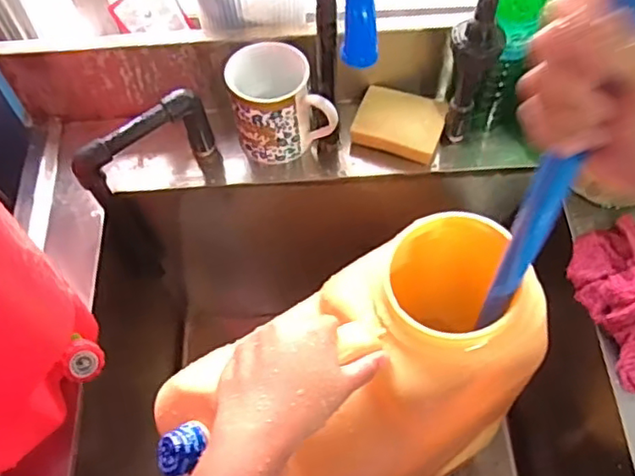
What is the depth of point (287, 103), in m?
0.611
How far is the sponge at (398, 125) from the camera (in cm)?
69.1
